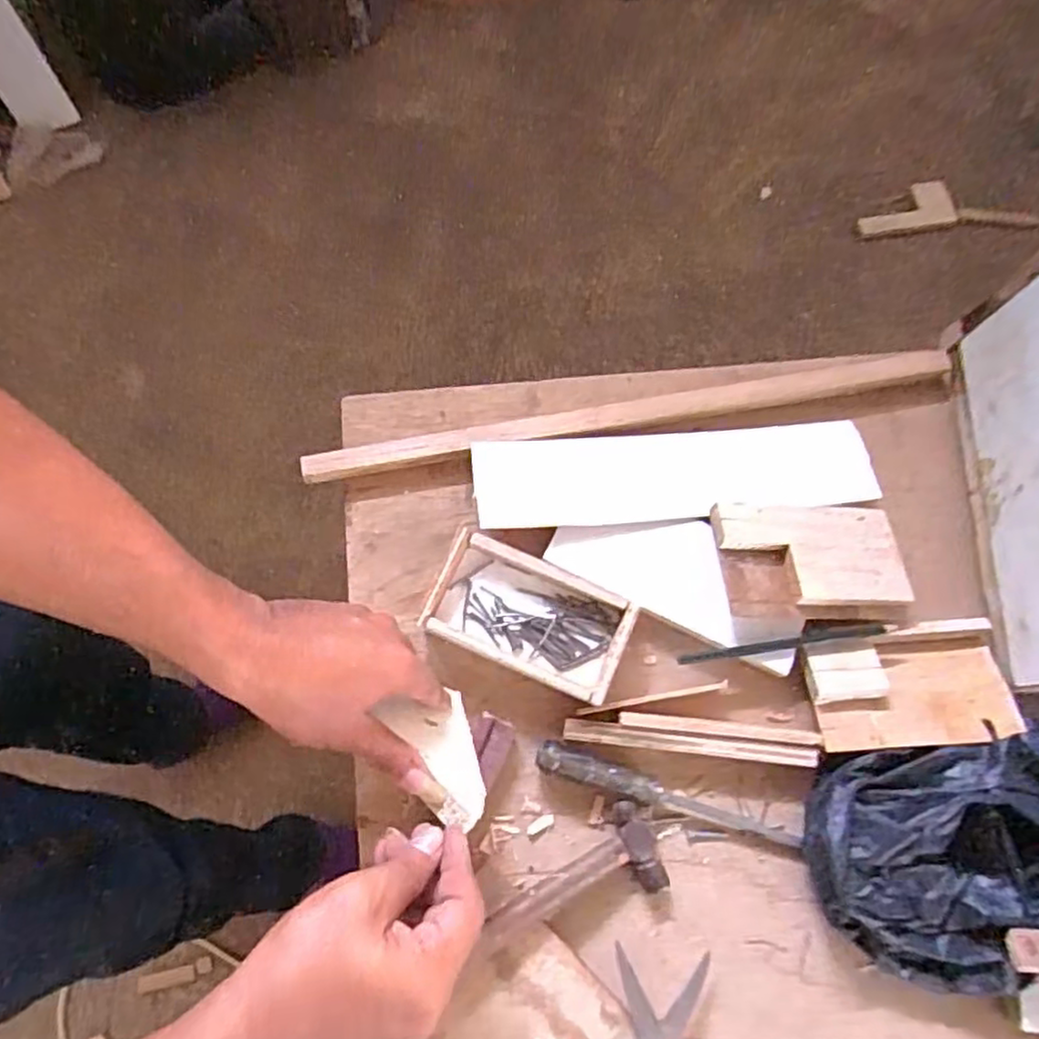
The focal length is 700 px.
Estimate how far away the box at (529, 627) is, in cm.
52.6
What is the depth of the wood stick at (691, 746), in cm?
51.6
